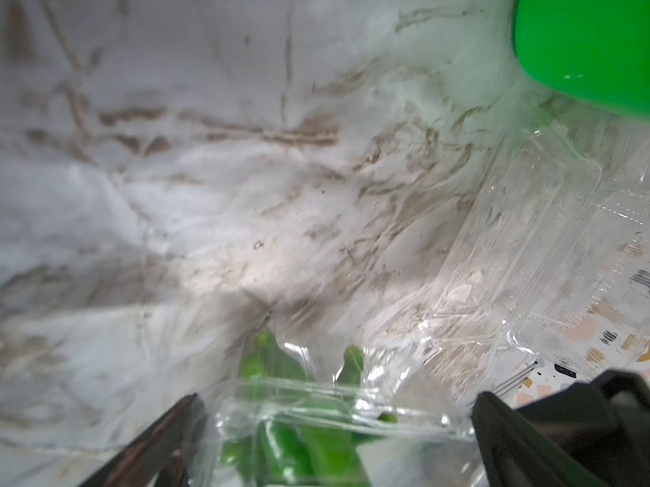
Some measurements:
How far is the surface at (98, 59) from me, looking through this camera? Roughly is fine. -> 3 in
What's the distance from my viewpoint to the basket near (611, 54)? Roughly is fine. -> 4 in
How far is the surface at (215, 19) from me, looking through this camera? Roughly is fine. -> 3 in
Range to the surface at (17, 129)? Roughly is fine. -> 3 in
